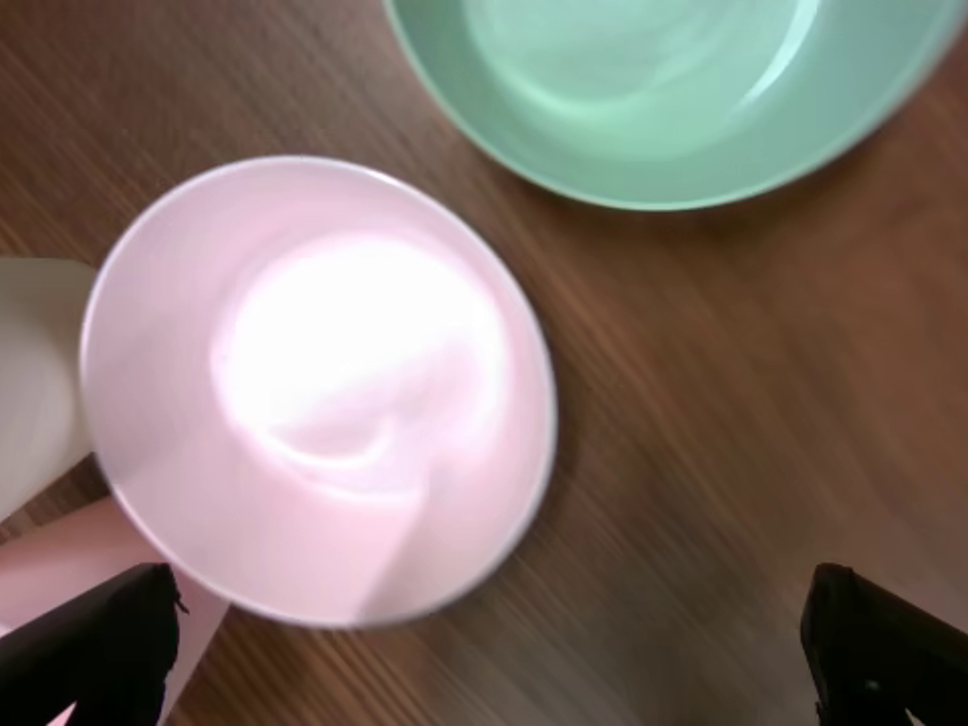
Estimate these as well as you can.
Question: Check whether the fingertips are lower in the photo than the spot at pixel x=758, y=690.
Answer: no

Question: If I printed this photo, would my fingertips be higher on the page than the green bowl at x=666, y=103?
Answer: no

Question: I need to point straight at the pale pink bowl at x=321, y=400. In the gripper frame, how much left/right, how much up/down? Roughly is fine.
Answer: left 2 inches and down 1 inch

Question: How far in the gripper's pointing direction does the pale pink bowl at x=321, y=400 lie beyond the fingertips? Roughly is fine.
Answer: approx. 4 inches

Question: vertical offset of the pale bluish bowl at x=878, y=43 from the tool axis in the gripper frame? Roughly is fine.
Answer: up 3 inches

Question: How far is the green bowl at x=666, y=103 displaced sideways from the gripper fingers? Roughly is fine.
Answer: right 2 inches

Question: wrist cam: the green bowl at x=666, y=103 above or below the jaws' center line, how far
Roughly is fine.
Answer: up 2 inches

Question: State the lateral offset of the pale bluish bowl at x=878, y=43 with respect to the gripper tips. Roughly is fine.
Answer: right 3 inches

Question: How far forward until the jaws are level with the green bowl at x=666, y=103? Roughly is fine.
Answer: approx. 5 inches

